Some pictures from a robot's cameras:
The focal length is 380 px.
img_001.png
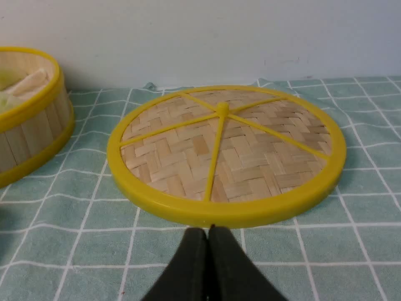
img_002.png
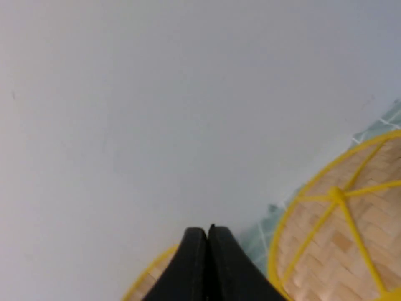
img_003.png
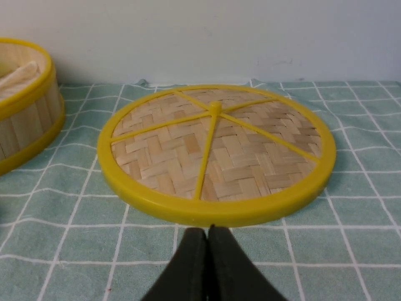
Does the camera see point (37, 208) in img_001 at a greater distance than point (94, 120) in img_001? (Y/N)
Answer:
N
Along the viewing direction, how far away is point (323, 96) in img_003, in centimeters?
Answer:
The camera is 49.6 cm from point (323, 96) in img_003.
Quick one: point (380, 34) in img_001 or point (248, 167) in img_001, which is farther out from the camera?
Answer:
Point (380, 34) in img_001, it's more distant.
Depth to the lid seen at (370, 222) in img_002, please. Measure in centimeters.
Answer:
Around 37.0 cm.
